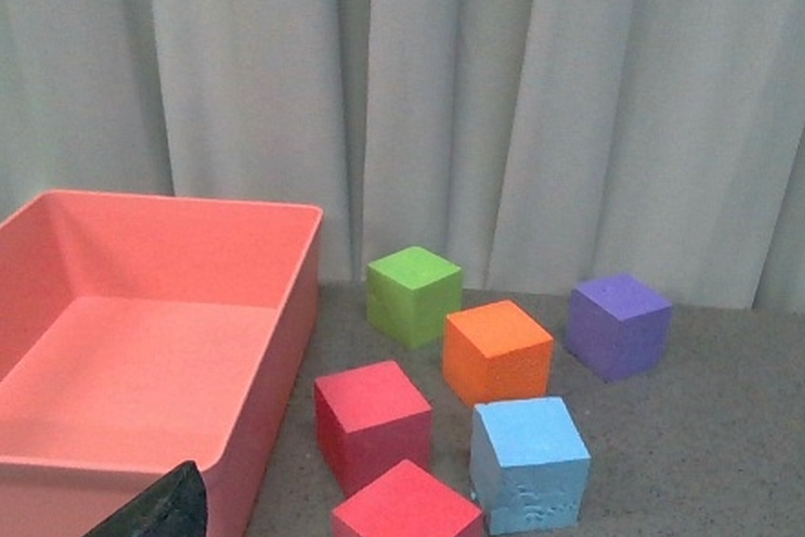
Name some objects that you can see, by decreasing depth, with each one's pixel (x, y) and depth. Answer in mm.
1. green cube: [411, 293], 603 mm
2. purple cube: [617, 326], 576 mm
3. orange cube: [497, 351], 526 mm
4. pink cube: [369, 419], 456 mm
5. blue cube: [530, 463], 430 mm

